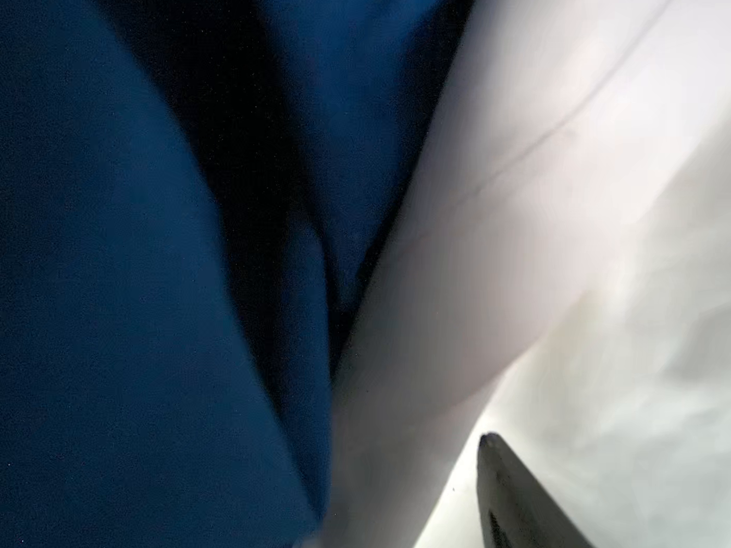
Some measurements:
### Estimate how far from the lens point (626, 59) is. In centimetres, please.
5.9 centimetres.

### How far does point (688, 49) lie from the point of view of this shot? In centimetres, please.
5.9 centimetres.

### Not the pixel distance, the real one: how far is point (642, 91) from point (483, 474)? In centimetres, please.
8.1 centimetres.

### Which is closer: point (570, 526), point (483, 474)?
Point (570, 526).

### Can you tell how far point (536, 522) is from the camera? In centimetres, please.
6.4 centimetres.

